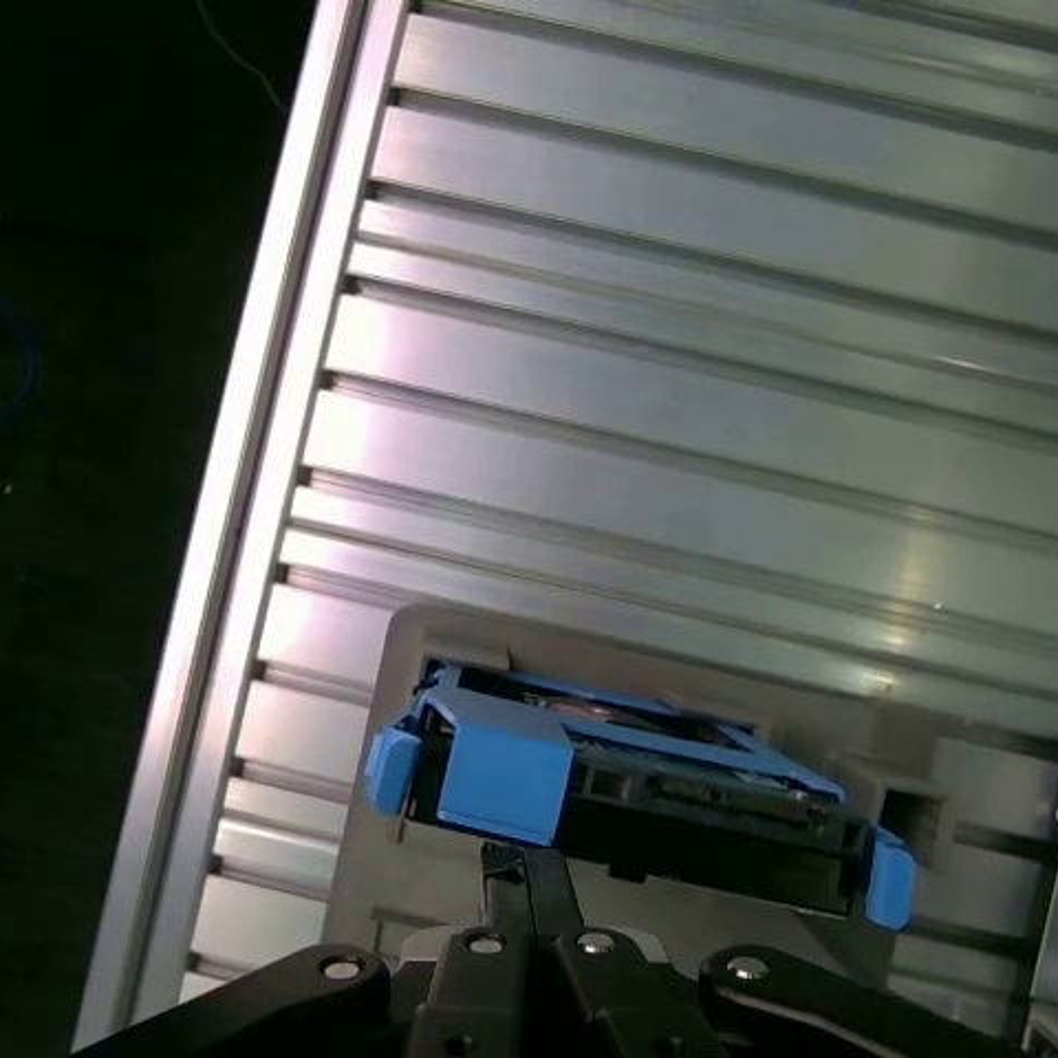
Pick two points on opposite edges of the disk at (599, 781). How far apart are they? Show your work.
True span: about 11.7 cm
Edge pixels: (374, 734), (907, 847)
Span in the image = sqrt((907 - 374)^2 + (847 - 734)^2) = 545 px
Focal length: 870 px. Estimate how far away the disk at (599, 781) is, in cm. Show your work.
Depth = focal length * true span / span in the image = 870 * 11.7 / 545 = 18.7 cm
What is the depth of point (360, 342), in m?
0.351
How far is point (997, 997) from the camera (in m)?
0.340
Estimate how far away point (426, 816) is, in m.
0.190
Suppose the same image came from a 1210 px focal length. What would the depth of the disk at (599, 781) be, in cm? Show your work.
Depth = focal length * true span / span in the image = 1210 * 11.7 / 545 = 26.0 cm
